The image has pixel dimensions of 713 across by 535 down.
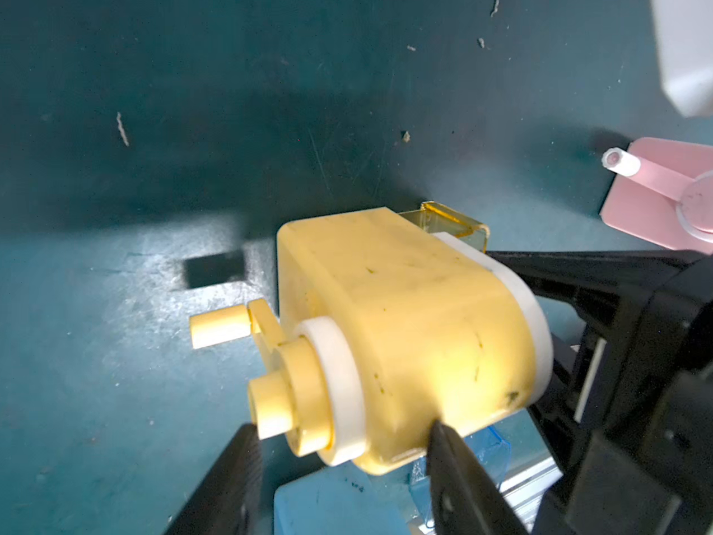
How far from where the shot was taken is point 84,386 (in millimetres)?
135

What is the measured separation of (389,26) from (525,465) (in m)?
0.324

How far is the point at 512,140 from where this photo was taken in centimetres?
17.9

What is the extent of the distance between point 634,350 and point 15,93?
173 millimetres

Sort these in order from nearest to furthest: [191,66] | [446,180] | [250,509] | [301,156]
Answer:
[250,509] → [191,66] → [301,156] → [446,180]

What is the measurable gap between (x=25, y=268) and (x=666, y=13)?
17.6cm

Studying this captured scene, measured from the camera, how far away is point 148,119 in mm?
110

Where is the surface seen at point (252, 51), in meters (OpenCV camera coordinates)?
(-0.034, -0.065, 0.116)

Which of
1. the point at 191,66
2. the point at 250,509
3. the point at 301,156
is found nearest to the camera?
the point at 250,509

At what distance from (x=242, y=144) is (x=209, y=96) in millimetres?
17

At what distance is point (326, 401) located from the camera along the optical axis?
0.090 meters

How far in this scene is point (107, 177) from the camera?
0.112 metres

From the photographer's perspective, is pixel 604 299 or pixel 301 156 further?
pixel 301 156

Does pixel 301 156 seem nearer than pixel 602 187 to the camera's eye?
Yes

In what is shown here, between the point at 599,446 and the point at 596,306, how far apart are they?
1.45 inches

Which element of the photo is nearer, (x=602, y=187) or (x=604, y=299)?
(x=604, y=299)

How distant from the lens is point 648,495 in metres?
0.087

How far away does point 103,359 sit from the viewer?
0.134 metres

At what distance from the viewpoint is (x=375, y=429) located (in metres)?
0.089

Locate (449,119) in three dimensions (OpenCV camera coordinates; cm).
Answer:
(3.9, -6.0, 15.9)

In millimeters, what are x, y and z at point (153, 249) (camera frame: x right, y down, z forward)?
(-70, -6, 126)

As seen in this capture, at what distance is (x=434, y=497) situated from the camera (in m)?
0.096

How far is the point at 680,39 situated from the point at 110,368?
0.603 feet
